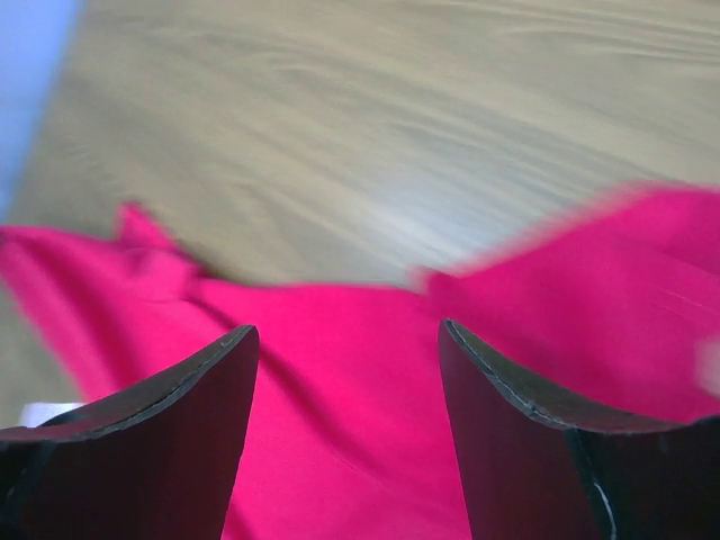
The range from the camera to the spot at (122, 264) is 38 centimeters.
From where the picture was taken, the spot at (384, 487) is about 26 centimeters away.
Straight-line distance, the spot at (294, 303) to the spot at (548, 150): 18 centimeters.
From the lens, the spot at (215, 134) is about 36 centimeters away.
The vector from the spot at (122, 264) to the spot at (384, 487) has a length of 29 centimeters.
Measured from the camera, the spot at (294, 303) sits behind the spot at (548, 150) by 7 centimeters.
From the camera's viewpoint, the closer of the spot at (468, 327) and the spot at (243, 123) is the spot at (468, 327).
